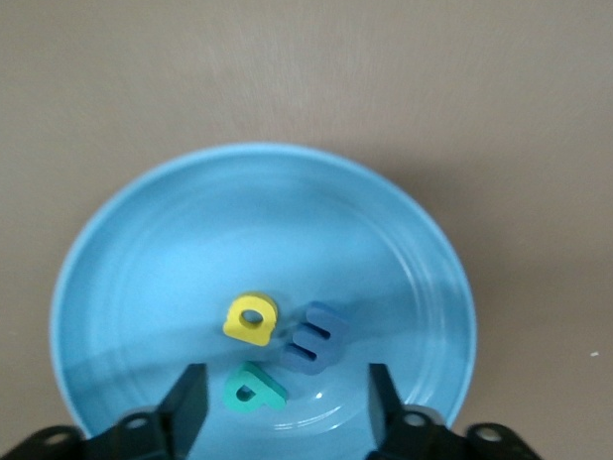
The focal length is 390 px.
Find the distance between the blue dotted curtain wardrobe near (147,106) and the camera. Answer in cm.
not visible
Please estimate how far the blue plate near (141,251) lies from the surface at (50,199). Answer in cm.
5.4 cm
